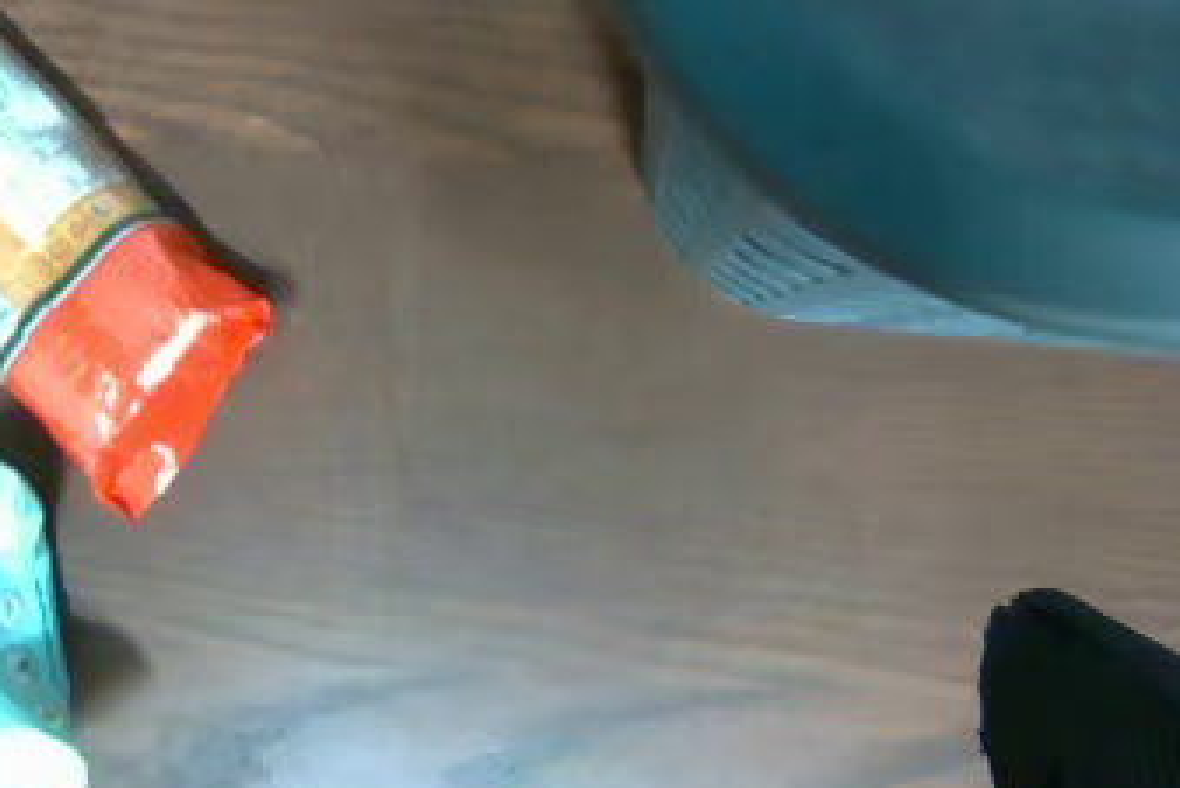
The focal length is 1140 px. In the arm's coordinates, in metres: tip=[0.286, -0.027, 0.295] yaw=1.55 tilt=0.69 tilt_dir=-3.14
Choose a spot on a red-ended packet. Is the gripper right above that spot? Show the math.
Red-ended packet: pixel (68, 278)
Spot straight below the gripper: (447, 543)
Error right in the picture: about -0.126 m
Error up in the picture: about 0.085 m
Picture right, in the arm's axes = (cos(yaw), sin(yaw)) = (cos(1.55), sin(1.55)) = (0.021, 1.000)
Picture up, in the arm's axes = (-sin(yaw), cos(yaw)) = (-1.000, 0.021)
Move = error right * picture right + error up * picture up = -0.126 * (0.021, 1.000) + 0.085 * (-1.000, 0.021) = (-0.088, -0.124) m
Goal = tip + move = (0.286, -0.027) + (-0.088, -0.124) = (0.198, -0.151) m
Length of the move = sqrt((-0.088)^2 + (-0.124)^2) = 0.152 m
Lined up (within 0.02 m)? 0.152 >= 0.02, so no
